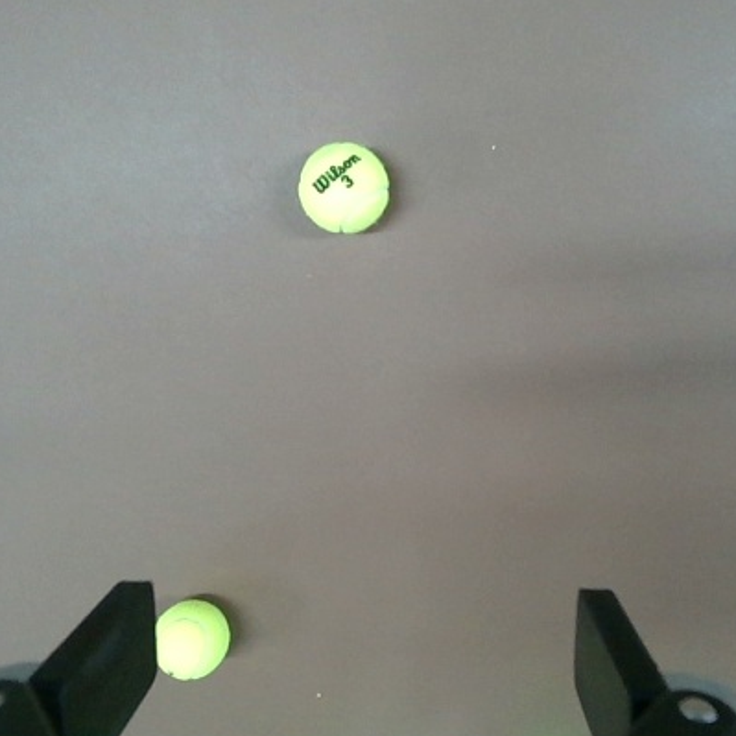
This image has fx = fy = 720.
the tennis ball at x=342, y=179 offset from gripper (L/R) - 41 millimetres to the left
forward reach from the fingertips to the tennis ball at x=342, y=179 - 375 millimetres
wrist frame vert delta from the tool axis to the tennis ball at x=342, y=179 - 161 millimetres up
